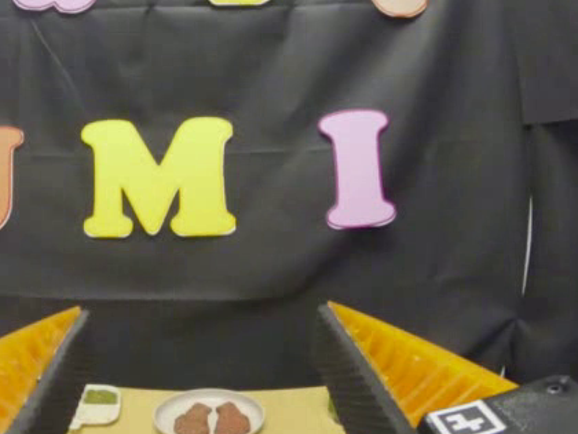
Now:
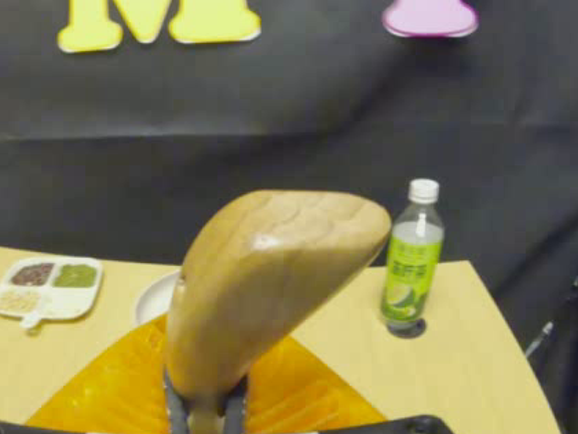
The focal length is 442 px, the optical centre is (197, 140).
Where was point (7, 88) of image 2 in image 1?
[36, 258]
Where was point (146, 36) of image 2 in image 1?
[152, 229]
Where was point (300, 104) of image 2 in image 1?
[264, 278]
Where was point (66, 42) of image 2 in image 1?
[89, 228]
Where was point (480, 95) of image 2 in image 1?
[400, 263]
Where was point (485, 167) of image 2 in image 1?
[407, 313]
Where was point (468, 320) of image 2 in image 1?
hidden
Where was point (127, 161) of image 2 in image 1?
[132, 319]
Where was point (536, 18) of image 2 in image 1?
[445, 200]
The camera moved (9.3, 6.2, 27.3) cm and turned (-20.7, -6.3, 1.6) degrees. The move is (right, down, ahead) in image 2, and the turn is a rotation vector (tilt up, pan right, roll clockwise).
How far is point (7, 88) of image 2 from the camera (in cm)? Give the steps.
Same point in image 1: (36, 258)
Lens distortion: too large to triangulate
Depth ≈ 76.4 cm
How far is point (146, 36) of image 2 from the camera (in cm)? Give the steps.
Same point in image 1: (152, 229)
Lens distortion: too large to triangulate
Depth ≈ 73.3 cm
